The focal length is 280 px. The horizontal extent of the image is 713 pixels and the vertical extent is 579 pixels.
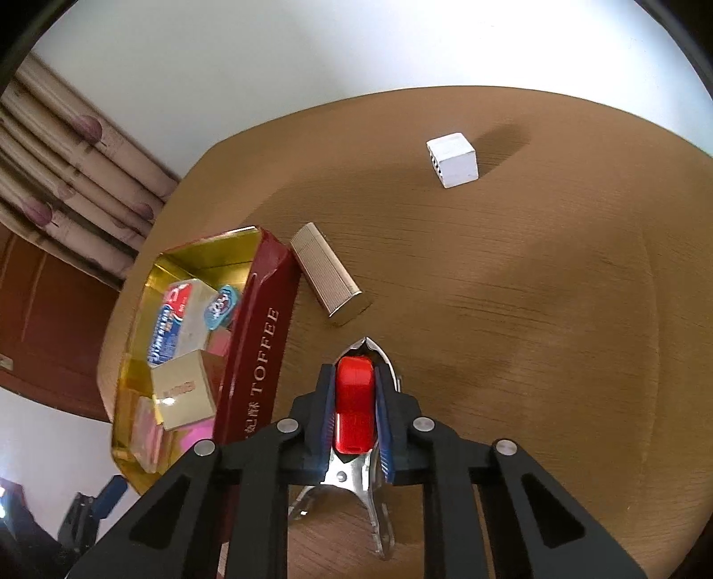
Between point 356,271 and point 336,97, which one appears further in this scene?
point 336,97

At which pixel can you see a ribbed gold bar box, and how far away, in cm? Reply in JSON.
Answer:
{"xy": [330, 281], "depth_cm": 18.5}

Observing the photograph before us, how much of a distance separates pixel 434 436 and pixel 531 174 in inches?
8.14

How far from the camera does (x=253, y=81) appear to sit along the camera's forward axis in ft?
1.140

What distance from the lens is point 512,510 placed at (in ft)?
0.140

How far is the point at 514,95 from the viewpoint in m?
0.210

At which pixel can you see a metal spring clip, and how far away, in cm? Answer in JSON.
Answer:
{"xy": [343, 472], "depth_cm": 12.4}

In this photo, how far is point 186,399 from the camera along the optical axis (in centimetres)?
14.6

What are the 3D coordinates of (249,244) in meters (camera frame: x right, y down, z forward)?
(-0.086, -0.048, 0.212)

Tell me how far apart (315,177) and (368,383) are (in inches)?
9.19

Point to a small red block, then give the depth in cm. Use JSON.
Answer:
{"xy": [354, 410], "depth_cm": 10.4}

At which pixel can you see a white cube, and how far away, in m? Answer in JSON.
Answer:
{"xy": [452, 163], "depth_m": 0.176}

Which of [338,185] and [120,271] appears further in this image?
[120,271]

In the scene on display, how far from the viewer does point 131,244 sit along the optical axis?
2.306ft

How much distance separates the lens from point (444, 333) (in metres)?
0.154

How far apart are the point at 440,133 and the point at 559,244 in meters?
0.158

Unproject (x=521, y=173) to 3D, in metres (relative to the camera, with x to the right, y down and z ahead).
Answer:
(0.133, -0.102, 0.171)

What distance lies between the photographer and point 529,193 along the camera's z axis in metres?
0.163

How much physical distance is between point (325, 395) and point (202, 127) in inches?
27.31

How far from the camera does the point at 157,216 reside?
2.478 ft

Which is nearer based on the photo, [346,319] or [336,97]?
[346,319]
